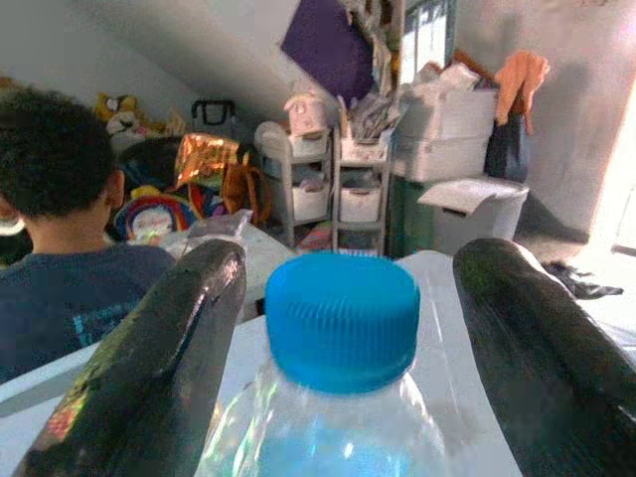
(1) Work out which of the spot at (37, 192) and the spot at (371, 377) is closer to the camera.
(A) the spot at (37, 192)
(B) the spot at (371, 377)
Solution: (B)
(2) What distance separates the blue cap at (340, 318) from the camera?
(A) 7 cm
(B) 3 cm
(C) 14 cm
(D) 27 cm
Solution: (A)
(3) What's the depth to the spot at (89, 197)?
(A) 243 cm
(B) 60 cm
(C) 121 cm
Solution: (B)
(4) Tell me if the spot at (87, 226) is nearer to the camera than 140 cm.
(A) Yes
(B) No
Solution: (A)
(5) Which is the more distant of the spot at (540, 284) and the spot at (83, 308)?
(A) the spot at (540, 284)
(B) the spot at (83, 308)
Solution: (B)
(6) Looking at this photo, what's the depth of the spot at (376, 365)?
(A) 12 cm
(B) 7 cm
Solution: (B)
